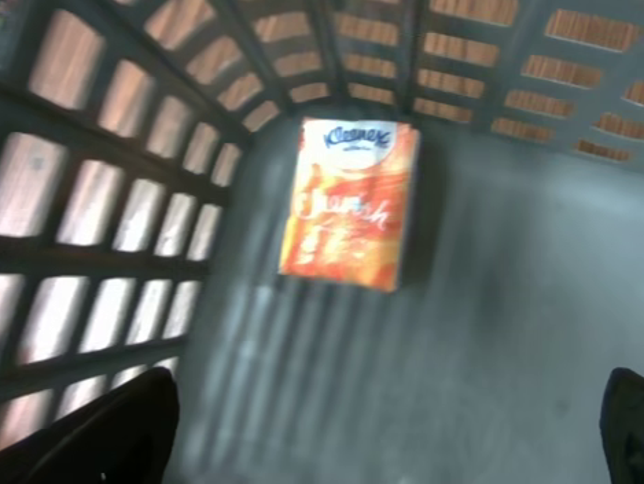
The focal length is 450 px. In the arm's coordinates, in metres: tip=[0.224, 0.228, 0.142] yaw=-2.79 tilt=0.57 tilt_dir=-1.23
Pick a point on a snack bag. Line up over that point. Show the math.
Snack bag: pixel (357, 154)
Going straight down, the gripper lands at: (377, 334)
Offset right in the picture: about -0.010 m
Offset up in the picture: about 0.083 m
Picture right, in the arm's axes = (cos(yaw), sin(yaw)) = (cos(-2.79), sin(-2.79)) = (-0.939, -0.344)
Picture up, in the arm's axes = (-sin(yaw), cos(yaw)) = (0.344, -0.939)
Move = offset right * picture right + offset up * picture up = -0.010 * (-0.939, -0.344) + 0.083 * (0.344, -0.939) = (0.038, -0.074) m
Target = tip + move = (0.224, 0.228) + (0.038, -0.074) = (0.262, 0.154) m
Length of the move = sqrt(0.038^2 + (-0.074)^2) = 0.083 m
Lined up before the move (within 0.02 m)? 0.083 >= 0.02, so no
